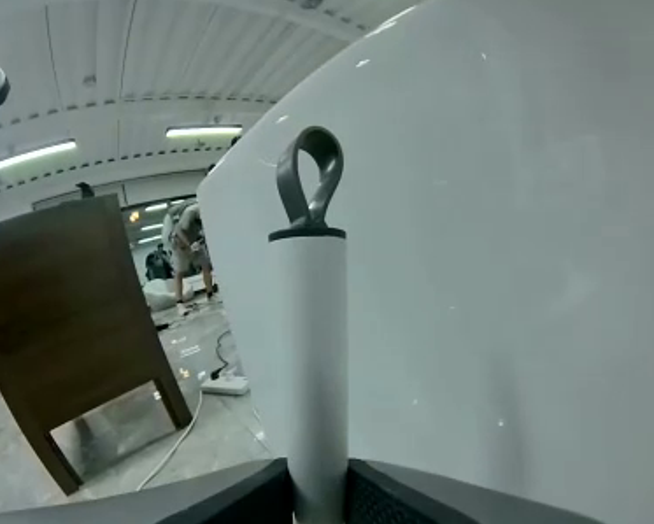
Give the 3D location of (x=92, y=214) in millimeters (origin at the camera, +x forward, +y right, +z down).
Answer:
(557, -592, -152)

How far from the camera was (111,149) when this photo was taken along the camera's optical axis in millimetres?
3573

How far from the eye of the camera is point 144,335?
2.043ft

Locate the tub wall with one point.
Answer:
[602,225]

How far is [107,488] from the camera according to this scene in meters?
0.39

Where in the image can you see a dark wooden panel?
[60,330]

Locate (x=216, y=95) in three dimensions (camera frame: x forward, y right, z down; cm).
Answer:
(342.0, -149.6, -238.7)

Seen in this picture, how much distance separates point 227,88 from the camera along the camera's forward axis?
3324 mm

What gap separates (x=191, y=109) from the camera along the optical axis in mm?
3389

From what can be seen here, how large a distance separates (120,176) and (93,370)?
16.306ft

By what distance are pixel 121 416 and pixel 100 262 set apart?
2.202ft

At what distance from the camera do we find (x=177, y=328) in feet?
6.88

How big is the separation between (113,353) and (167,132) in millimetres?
3710

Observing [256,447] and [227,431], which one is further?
[227,431]

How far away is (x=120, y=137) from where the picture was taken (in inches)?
132.75

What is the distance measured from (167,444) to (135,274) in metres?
0.49

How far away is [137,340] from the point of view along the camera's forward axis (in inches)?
23.79

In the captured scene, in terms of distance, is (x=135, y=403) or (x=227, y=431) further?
(x=135, y=403)
